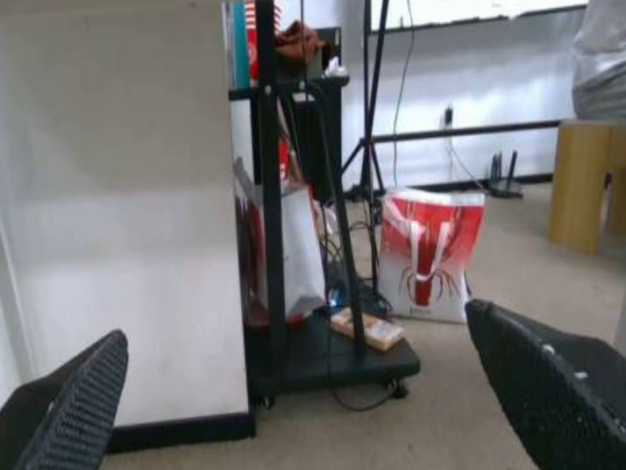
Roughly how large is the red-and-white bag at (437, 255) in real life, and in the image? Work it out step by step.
Physical size: about 25.2 cm
Opposite edges: (382, 252), (468, 257)
Apparent size = sqrt((468 - 382)^2 + (257 - 252)^2) = 86 px
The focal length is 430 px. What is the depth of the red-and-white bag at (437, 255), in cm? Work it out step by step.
Depth = focal length * physical size / apparent size = 430 * 25.2 / 86 = 126.0 cm
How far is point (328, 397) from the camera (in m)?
1.065
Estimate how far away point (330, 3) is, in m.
2.524
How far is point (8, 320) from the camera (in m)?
0.804
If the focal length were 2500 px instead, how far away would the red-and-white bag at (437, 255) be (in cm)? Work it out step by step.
Depth = focal length * physical size / apparent size = 2500 * 25.2 / 86 = 732.6 cm
